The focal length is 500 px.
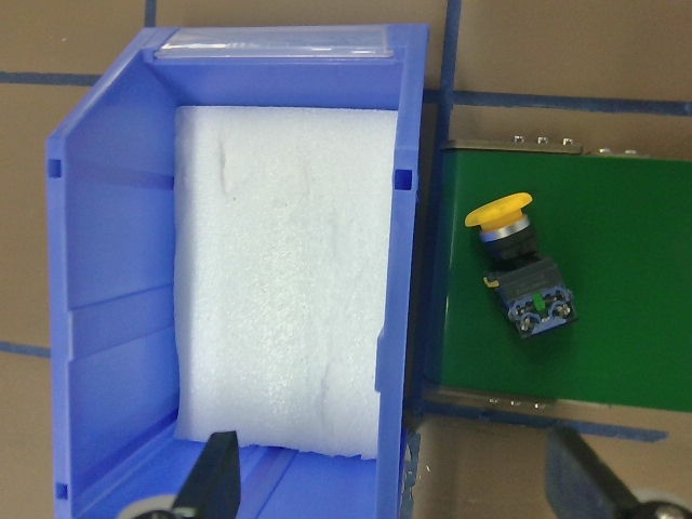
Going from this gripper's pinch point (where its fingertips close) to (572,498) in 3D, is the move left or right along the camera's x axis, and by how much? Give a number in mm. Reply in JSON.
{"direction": "right", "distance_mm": 44}

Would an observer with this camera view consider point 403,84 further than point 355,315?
No

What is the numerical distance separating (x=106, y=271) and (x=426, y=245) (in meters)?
0.205

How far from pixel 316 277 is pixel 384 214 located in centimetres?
6.7

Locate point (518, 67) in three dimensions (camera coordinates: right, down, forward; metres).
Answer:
(0.122, -0.140, 0.362)

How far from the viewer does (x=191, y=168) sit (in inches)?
14.79

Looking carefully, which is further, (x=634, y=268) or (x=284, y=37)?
(x=284, y=37)

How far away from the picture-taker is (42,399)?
451 mm

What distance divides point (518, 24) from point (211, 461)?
35.6 centimetres

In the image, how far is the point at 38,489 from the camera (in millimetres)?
461

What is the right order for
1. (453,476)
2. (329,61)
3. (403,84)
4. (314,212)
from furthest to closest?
(453,476) → (314,212) → (329,61) → (403,84)

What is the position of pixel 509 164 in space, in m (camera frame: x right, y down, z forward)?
(0.096, -0.058, 0.300)

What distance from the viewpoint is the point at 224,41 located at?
1.100 ft

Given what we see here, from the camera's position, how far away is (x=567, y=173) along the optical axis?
0.296 m

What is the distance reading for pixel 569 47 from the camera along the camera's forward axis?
0.355 m

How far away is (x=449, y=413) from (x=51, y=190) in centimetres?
31.1

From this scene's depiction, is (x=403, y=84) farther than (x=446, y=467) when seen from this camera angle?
No

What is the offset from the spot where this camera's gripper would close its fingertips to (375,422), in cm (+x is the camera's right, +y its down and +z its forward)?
(0.7, 6.0, 20.7)

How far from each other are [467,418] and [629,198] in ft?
0.656

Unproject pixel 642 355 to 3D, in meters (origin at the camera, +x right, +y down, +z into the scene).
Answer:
(0.175, 0.056, 0.299)

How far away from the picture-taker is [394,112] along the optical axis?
0.350 meters

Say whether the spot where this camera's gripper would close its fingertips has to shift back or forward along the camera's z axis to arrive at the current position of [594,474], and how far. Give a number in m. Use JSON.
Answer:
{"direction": "back", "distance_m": 0.043}

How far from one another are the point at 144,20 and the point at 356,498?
0.397 metres

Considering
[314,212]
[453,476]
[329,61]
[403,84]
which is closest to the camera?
[403,84]

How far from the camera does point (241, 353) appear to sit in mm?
379

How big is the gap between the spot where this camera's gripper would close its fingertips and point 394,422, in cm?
10.1

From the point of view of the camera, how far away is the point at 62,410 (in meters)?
0.291
